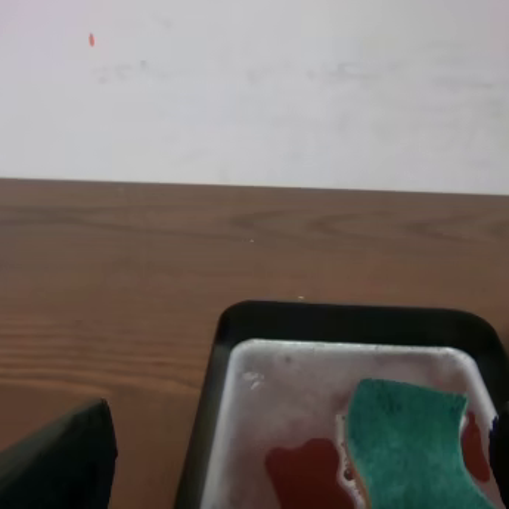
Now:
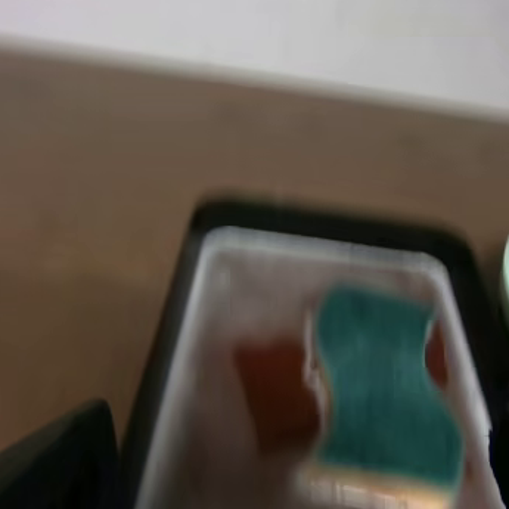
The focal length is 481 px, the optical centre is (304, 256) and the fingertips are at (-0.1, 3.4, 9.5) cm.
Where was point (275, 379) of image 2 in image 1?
[310, 487]
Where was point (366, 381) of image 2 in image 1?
[402, 480]
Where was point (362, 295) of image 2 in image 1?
[390, 390]
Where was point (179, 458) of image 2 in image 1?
out of view
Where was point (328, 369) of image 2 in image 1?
[363, 471]
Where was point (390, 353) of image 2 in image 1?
[424, 448]
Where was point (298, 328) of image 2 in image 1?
[330, 430]
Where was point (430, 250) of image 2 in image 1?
[454, 339]
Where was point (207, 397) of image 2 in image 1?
out of view
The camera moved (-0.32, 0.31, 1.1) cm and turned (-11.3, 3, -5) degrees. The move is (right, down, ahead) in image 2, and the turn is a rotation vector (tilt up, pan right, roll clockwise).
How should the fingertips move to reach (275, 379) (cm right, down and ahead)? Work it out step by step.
Match in image 1: (310, 487)
Lens distortion: small
With the camera's turn undone = (310, 487) rotated by (11.3, -3, 5) degrees = (270, 378)
Parallax in x = 270 - 275 = -5 px, too small to triangulate
Depth: about 26.0 cm
Right of the camera = (x - centre x) * depth / focal length = (275 - 304) * 26.0 / 481 = -1.6 cm
Down from the camera = (y - centre y) * depth / focal length = (379 - 256) * 26.0 / 481 = 6.6 cm
Offset = (right, down, depth) - fingertips = (-1.6, 6.6, 26.0) - (-0.1, 3.4, 9.5) = (-1.5, 3.2, 16.5) cm
If I closed now, would that point be between the fingertips? no
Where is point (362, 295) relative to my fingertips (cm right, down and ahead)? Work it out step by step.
Match in image 1: (390, 390)
Lens distortion: small
With the camera's turn undone = (390, 390) rotated by (11.3, -3, 5) degrees = (354, 297)
Parallax in x = 354 - 362 = -8 px, too small to triangulate
Depth: about 31.1 cm
Right of the camera = (x - centre x) * depth / focal length = (362 - 304) * 31.1 / 481 = 3.8 cm
Down from the camera = (y - centre y) * depth / focal length = (295 - 256) * 31.1 / 481 = 2.5 cm
Offset = (right, down, depth) - fingertips = (3.8, 2.5, 31.1) - (-0.1, 3.4, 9.5) = (3.9, -0.9, 21.6) cm
If I closed now, would that point be between the fingertips? no
